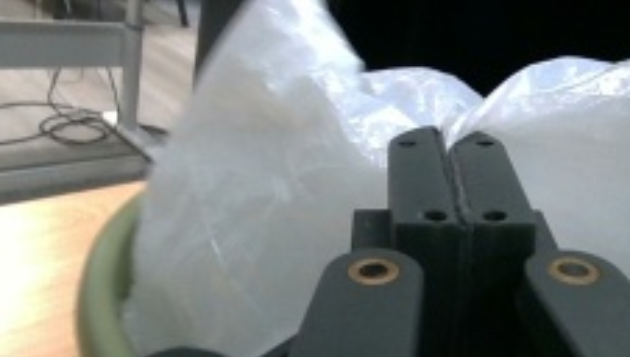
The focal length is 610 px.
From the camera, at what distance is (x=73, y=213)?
0.581m

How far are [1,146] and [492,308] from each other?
7.053ft

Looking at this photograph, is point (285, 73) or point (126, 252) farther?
point (126, 252)

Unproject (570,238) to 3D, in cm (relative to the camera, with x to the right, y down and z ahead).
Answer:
(6.4, 1.5, 14.3)

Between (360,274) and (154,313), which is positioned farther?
(154,313)

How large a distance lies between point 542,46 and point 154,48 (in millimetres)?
2353

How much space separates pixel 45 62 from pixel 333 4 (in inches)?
36.10

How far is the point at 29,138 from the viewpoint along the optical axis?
208.5cm

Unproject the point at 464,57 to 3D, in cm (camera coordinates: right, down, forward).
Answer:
(37.7, -30.5, 149.0)

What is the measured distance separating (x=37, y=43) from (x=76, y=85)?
0.647 meters

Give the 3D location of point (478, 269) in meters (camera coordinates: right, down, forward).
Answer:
(0.024, 0.013, 0.084)

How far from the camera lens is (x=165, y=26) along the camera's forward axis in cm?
369.7

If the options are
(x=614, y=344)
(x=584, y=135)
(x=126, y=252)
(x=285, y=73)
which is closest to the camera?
(x=614, y=344)

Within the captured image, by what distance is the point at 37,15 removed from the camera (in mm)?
3276

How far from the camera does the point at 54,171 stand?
1.927 meters

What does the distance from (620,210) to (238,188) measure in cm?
9.9

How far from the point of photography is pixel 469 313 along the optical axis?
0.086 m

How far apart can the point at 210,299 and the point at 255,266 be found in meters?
0.017

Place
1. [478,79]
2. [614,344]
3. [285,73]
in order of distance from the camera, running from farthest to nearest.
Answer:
1. [478,79]
2. [285,73]
3. [614,344]

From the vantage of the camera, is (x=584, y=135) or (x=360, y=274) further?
(x=584, y=135)

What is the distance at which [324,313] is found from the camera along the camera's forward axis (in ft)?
0.223

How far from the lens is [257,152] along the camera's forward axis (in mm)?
165

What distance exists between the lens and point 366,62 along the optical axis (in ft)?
5.654
